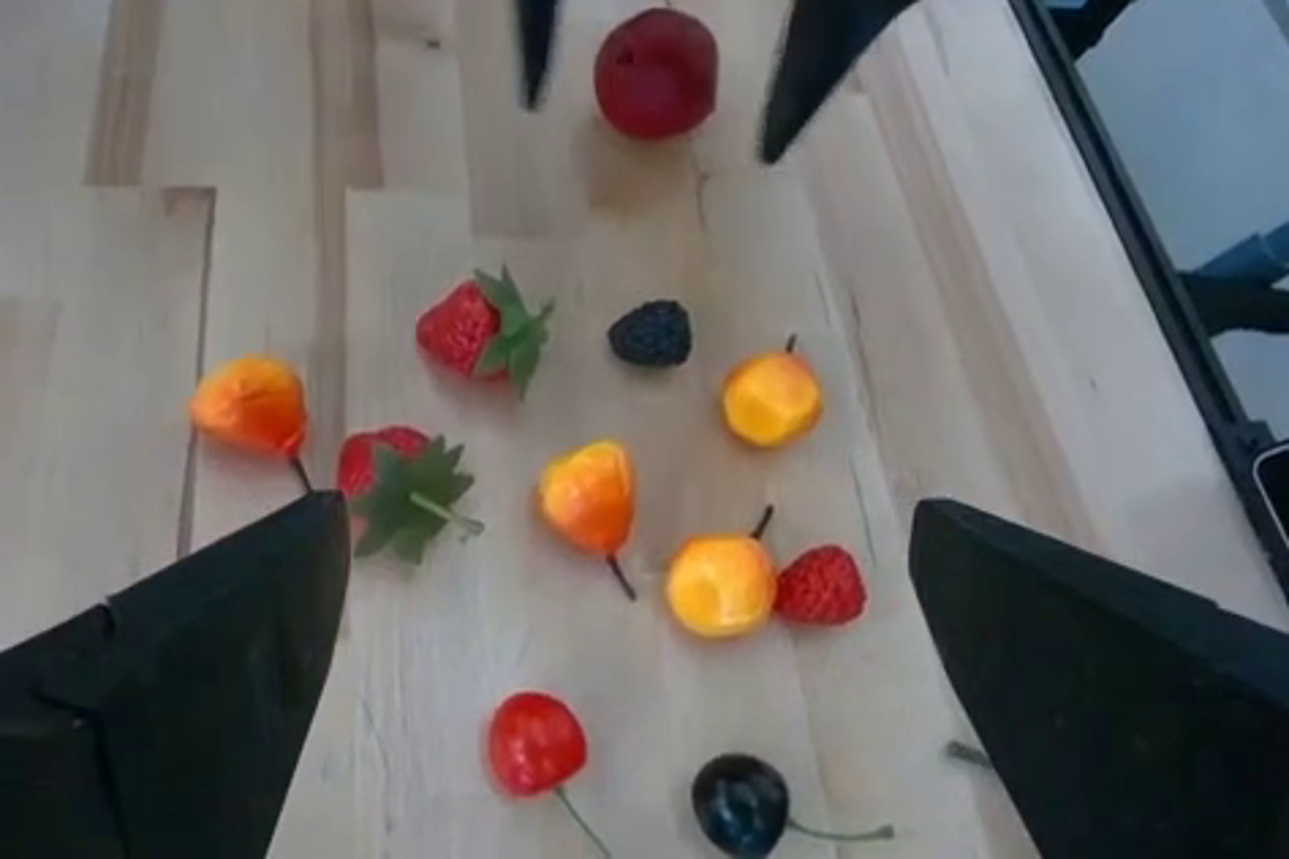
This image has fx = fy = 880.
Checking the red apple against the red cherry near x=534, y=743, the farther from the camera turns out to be the red apple.
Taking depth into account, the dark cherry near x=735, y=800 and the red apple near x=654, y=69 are 24 cm apart.
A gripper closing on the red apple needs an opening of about 4 cm.
